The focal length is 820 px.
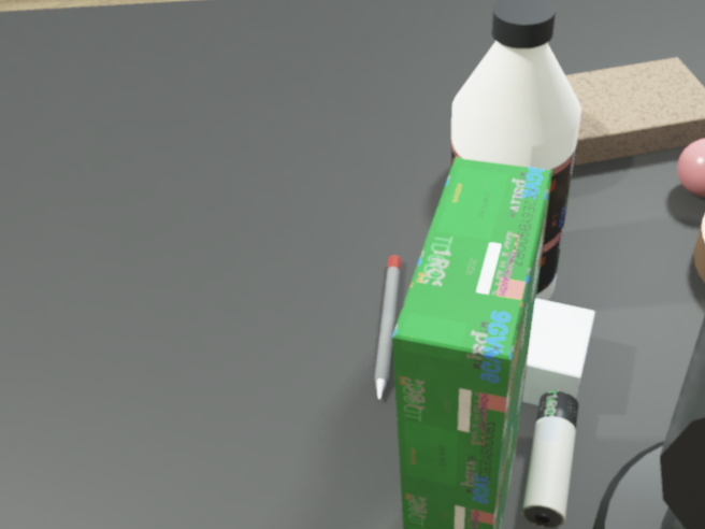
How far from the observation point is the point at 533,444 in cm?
42.6

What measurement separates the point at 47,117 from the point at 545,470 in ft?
1.685

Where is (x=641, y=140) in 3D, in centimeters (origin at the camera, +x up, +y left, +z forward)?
(9.1, -21.2, 60.0)

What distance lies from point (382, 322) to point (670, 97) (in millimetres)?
297

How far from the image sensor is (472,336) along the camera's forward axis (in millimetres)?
250

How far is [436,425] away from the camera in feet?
0.918

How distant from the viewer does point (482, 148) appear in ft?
1.392

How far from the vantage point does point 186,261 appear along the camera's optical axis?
563 mm

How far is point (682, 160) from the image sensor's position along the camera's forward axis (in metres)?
0.559

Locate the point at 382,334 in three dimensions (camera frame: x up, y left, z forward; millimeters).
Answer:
(-43, -18, 495)

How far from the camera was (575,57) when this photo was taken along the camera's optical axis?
709 millimetres

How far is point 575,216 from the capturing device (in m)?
0.567

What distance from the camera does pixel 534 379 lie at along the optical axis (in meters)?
0.443

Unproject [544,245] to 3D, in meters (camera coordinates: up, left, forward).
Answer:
(0.011, -0.110, 0.470)
